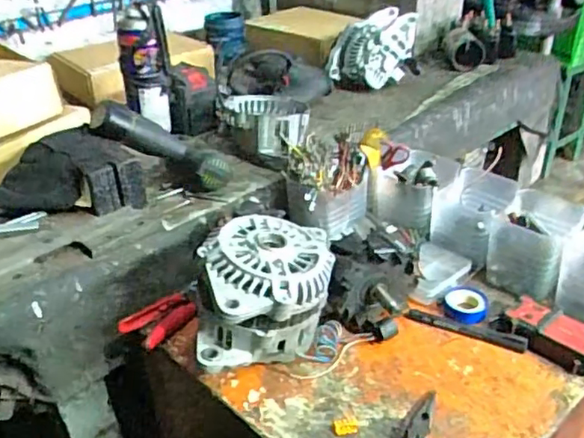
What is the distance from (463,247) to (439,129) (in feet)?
1.232

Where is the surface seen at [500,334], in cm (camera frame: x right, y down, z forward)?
(23.7, 13.1, 68.3)

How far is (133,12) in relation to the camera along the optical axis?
89.5cm

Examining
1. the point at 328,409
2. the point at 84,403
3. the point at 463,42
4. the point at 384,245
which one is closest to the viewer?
the point at 328,409

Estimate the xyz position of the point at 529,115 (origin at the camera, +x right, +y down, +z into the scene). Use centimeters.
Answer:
(53.3, -23.3, 135.3)

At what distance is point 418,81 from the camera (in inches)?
47.16

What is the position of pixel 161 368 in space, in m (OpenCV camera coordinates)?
(-0.169, 0.194, 0.776)

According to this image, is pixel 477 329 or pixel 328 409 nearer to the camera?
pixel 328 409

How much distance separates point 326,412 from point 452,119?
2.316 feet

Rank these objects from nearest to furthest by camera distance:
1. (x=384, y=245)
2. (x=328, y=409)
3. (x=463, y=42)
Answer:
(x=328, y=409) < (x=384, y=245) < (x=463, y=42)

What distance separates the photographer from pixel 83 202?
2.412 ft

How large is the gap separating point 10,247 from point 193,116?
42.9 centimetres

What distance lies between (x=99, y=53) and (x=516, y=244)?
989 millimetres

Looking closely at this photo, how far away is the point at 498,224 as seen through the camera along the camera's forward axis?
0.758 metres

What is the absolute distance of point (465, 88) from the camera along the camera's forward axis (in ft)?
4.030

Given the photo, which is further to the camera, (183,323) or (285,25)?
(285,25)

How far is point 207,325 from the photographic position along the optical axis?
63.5cm

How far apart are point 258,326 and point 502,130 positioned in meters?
0.918

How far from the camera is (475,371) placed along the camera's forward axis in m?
0.645

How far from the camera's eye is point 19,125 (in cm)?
88.2

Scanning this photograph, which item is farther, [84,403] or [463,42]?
[463,42]

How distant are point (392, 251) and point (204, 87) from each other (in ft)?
1.683

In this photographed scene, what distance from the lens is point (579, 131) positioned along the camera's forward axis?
2.256 meters
